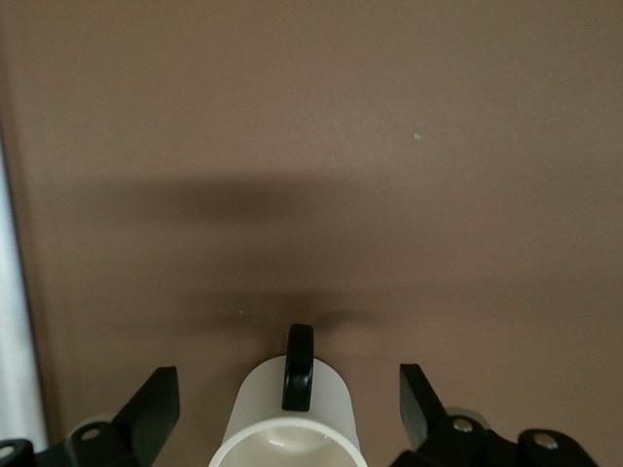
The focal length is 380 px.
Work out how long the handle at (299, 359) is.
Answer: Estimated 5.6 cm.
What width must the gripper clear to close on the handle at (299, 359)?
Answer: Around 1.6 cm across.
